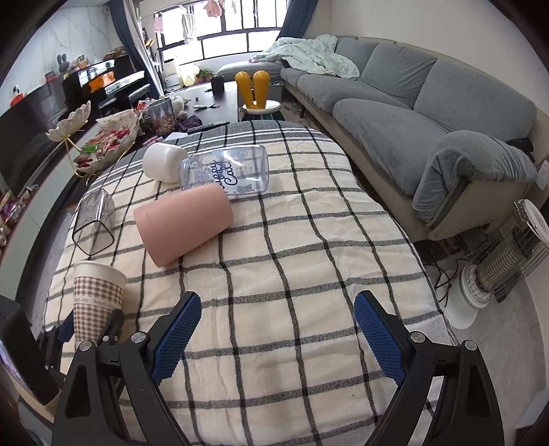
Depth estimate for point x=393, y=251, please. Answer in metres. 0.239m
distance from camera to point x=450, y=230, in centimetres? 51.4cm
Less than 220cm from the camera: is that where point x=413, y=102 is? Yes
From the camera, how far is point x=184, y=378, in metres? 0.155m
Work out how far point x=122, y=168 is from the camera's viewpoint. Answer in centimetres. 38.8cm
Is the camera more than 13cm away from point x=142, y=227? Yes
